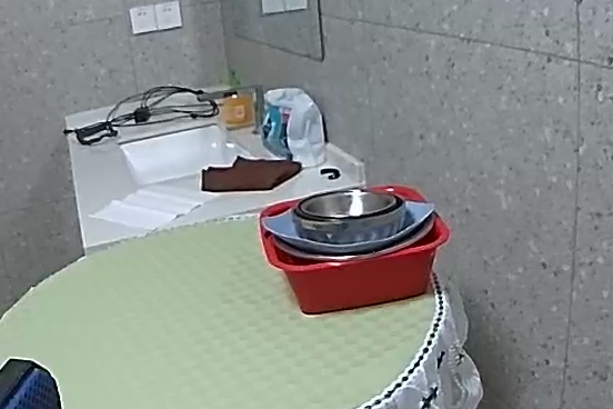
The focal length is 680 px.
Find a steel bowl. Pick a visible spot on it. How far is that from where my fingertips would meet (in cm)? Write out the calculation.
Where the fingertips would meet: at (345, 353), depth ≈ 12.9 cm
Steel bowl: at (350, 215), depth ≈ 80.0 cm
Ahead = object depth - fingertip depth = 80.0 - 12.9 = 67.1 cm
Right of the fingertips ≈ 1.1 cm
Down from the fingertips ≈ 2.2 cm
Total distance = sqrt(ahead^2 + right^2 + down^2) = sqrt(67.1^2 + 1.1^2 + 2.2^2) = 67.1 cm
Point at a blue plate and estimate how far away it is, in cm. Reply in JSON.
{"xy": [282, 225], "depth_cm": 85.7}
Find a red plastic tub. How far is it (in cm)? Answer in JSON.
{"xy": [393, 276], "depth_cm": 80.2}
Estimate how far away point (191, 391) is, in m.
0.678
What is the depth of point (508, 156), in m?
0.968
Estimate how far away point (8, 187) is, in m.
2.205
